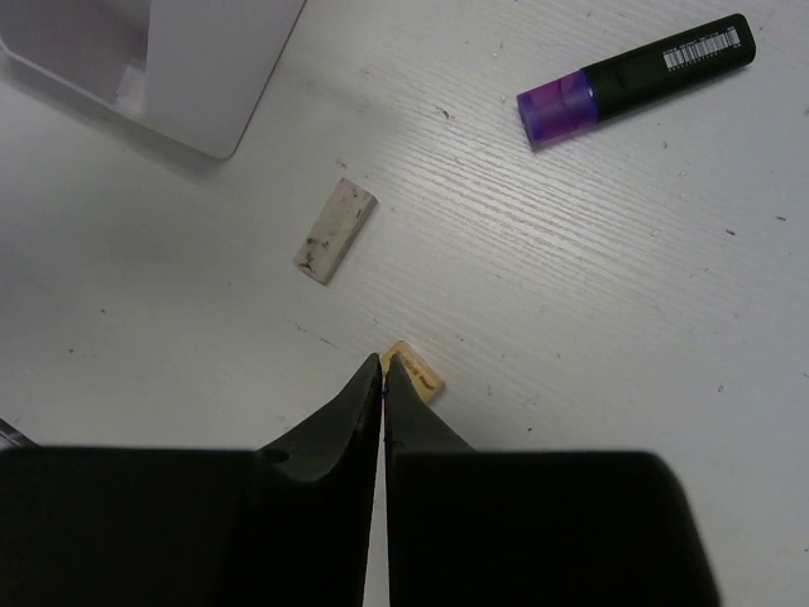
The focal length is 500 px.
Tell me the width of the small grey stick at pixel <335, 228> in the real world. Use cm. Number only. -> 2.3
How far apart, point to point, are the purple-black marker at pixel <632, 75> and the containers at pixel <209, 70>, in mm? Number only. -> 201
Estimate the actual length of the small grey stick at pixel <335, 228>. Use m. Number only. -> 0.055
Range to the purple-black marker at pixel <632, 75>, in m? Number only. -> 0.228
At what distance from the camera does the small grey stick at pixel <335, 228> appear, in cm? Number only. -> 26.3
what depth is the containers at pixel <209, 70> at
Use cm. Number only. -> 23.7
